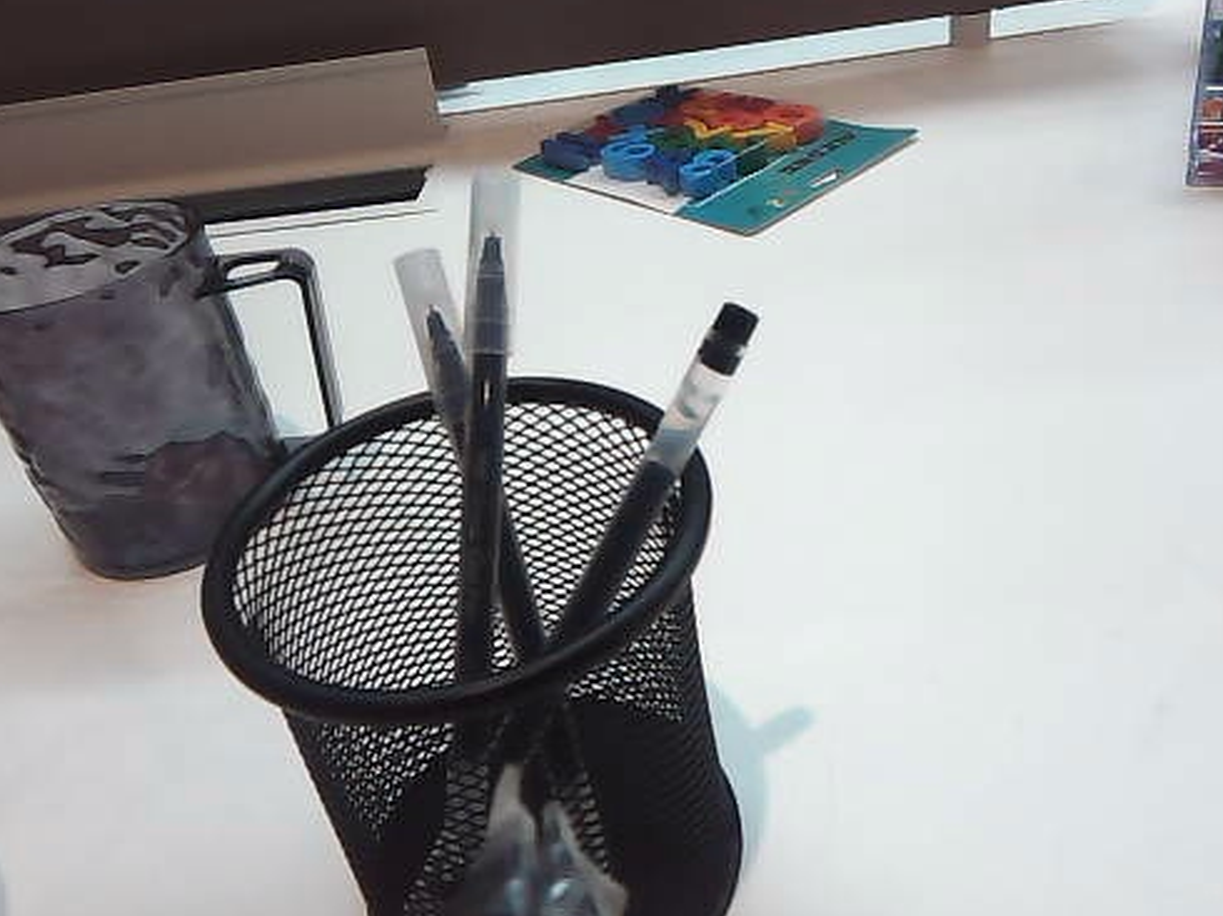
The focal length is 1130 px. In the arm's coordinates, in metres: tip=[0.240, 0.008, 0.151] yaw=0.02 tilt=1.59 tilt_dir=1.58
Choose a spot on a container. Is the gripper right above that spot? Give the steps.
Container: pixel (335, 592)
Spot straight below the gripper: below the image
Error right in the image ≈ -0.066 m
Error up in the image ≈ 0.117 m
Image right, in the arm's axes = (cos(yaw), sin(yaw)) = (cos(0.02), sin(0.02)) = (1.000, 0.020)
Image up, in the arm's axes = (-sin(yaw), cos(yaw)) = (-0.020, 1.000)
Move = error right × image right + error up × image up = -0.066 × (1.000, 0.020) + 0.117 × (-0.020, 1.000) = (-0.068, 0.116) m
Target = tip + move = (0.240, 0.008) + (-0.068, 0.116) = (0.172, 0.124) m
Distance to move = √((-0.068)² + 0.116²) = 0.134 m
Lined up (within 0.02 m)? 0.134 ≥ 0.02, so no
